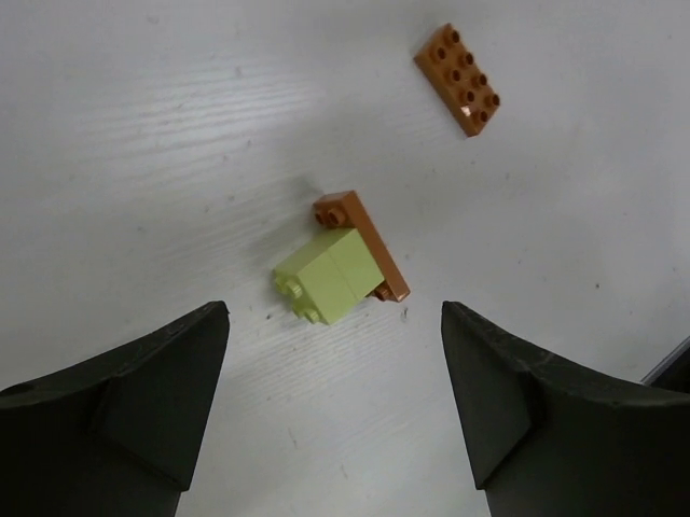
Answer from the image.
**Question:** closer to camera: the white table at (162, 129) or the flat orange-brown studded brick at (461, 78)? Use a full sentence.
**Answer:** Between the white table at (162, 129) and the flat orange-brown studded brick at (461, 78), the one that comes first in depth is the white table.

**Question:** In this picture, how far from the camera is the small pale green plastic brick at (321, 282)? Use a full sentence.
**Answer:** The camera sees the small pale green plastic brick at (321, 282) at a depth of 19.8cm.

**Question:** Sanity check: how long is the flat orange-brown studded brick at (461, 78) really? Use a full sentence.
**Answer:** Measured along its longest side, the flat orange-brown studded brick at (461, 78) is about 6.3cm.

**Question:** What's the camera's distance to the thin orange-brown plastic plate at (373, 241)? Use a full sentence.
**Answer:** Along the camera's viewing axis, the thin orange-brown plastic plate at (373, 241) is 21.0cm out.

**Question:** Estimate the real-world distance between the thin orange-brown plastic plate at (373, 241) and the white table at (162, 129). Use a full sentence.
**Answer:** In the real scene, the thin orange-brown plastic plate at (373, 241) and the white table at (162, 129) are separated by 11.0cm, point to point.

